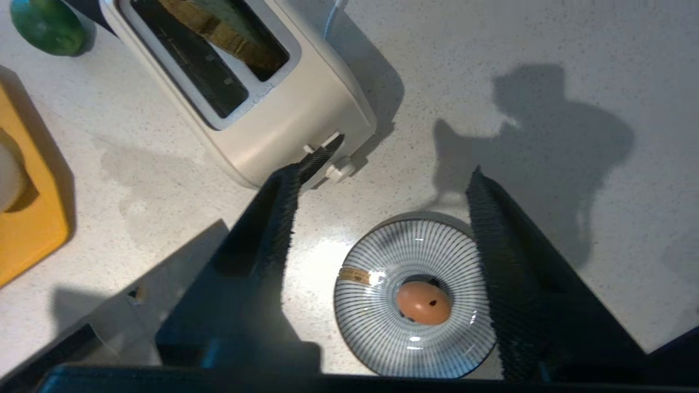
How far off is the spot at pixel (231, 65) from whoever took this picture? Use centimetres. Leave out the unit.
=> 27.4
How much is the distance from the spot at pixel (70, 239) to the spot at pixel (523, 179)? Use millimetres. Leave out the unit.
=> 554
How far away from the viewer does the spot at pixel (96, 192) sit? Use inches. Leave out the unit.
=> 17.7
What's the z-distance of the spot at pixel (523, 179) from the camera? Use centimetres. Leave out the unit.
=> 35.3
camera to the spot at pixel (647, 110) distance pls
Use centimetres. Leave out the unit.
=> 33.0
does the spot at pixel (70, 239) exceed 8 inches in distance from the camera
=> Yes.
